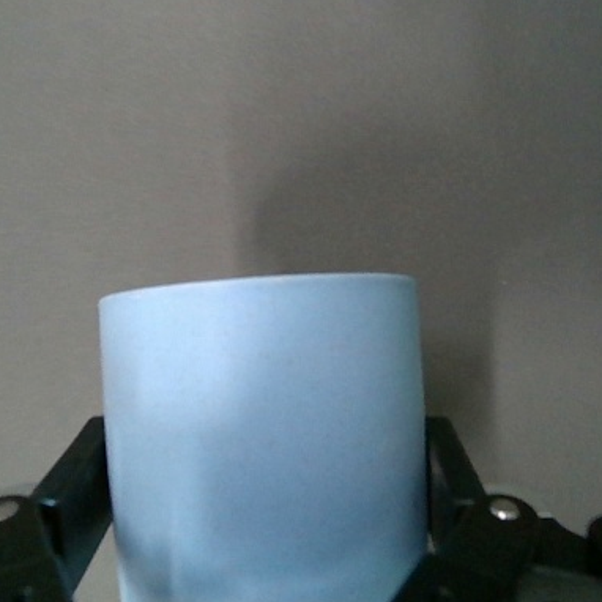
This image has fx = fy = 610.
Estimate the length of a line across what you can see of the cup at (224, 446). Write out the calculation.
Real span ≈ 6.6 cm
Edges: (108, 452), (422, 436)
Span in pixels = √((422 − 108)² + (452 − 436)²) = 314 px
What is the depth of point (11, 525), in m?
0.107
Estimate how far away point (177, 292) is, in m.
0.113
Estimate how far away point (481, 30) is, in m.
0.211
